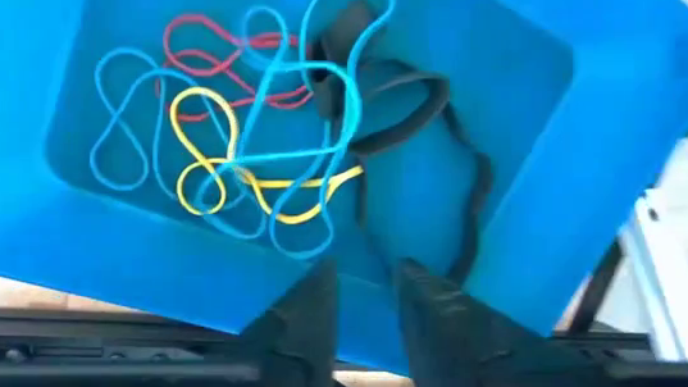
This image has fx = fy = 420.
The bin at x=21, y=212 lies at roughly 6.3in from the camera.
Pixel x=42, y=145 lies at roughly 7.1in from the camera.
Pixel x=499, y=322 lies at roughly 2.8in from the camera.
Pixel x=142, y=308 lies at roughly 5.9in from the camera.
Pixel x=19, y=355 lies at roughly 7.5in from the camera.
Pixel x=643, y=203 lies at roughly 10.4in from the camera.
In camera coordinates, pixel x=31, y=321 has a depth of 7.7in.
The estimated depth of pixel x=613, y=181 from the camera is 7.6in.
